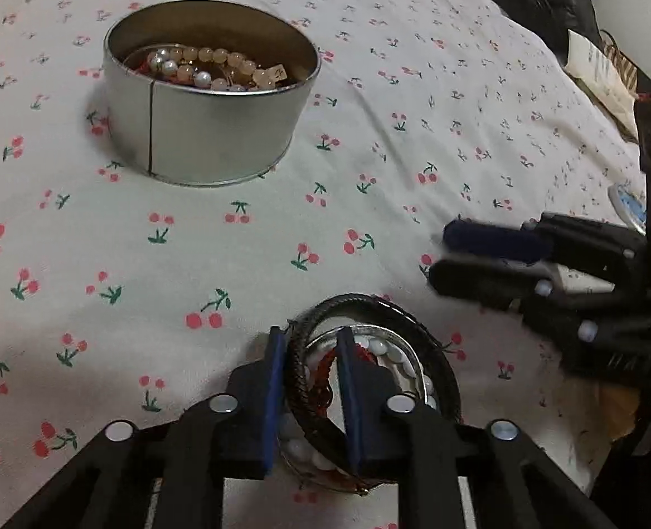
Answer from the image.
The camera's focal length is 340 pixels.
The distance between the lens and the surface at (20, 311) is 0.086 m.
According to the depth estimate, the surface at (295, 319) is 0.133 m from the camera.
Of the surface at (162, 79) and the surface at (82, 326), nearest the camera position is the surface at (82, 326).
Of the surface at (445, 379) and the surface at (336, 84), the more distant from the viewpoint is the surface at (336, 84).
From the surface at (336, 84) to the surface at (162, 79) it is 0.110 m.
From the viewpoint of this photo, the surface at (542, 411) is 0.146 m away.
